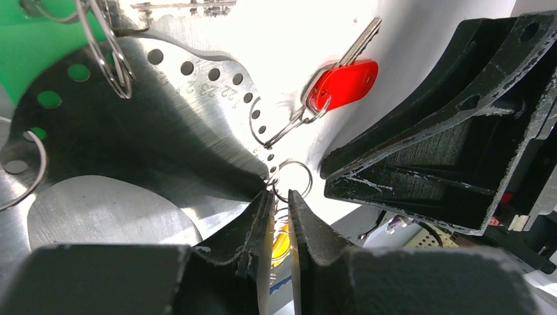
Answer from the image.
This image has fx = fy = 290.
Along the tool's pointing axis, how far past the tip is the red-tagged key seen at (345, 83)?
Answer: I'd say 1.7 in.
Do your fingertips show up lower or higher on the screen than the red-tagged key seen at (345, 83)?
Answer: The fingertips are lower in the 2D image.
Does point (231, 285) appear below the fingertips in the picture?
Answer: Yes.
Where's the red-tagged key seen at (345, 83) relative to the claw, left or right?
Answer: Right, that's it.
